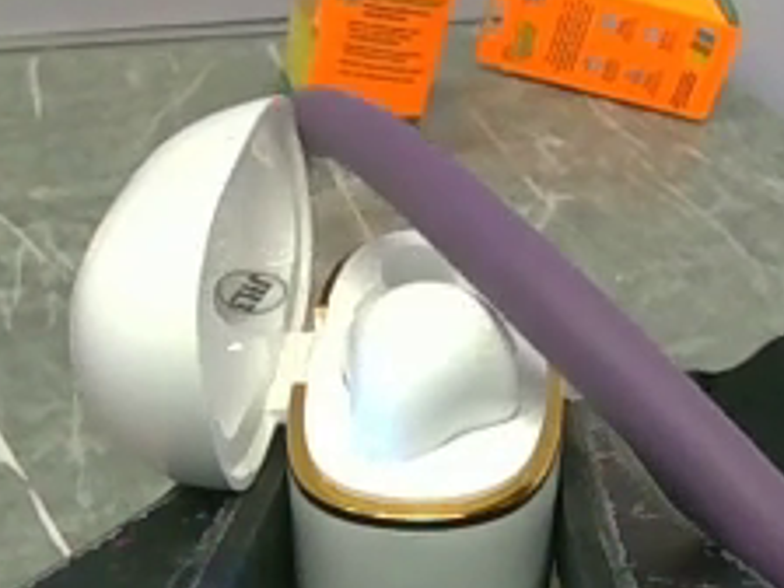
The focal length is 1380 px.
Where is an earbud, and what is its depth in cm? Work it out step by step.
Pixel: (428, 348)
Edge pixels: (348, 391), (510, 337)
Apparent size = sqrt((510 - 348)^2 + (391 - 337)^2) = 171 px
True size ≈ 1.4 cm
Distance from the camera = focal length * true size / apparent size = 1380 * 1.4 / 171 = 11.3 cm
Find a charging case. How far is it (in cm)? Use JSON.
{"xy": [421, 418], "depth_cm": 10.6}
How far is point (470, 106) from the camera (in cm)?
84.3
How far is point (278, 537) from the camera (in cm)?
10.8
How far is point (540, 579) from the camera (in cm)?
11.4
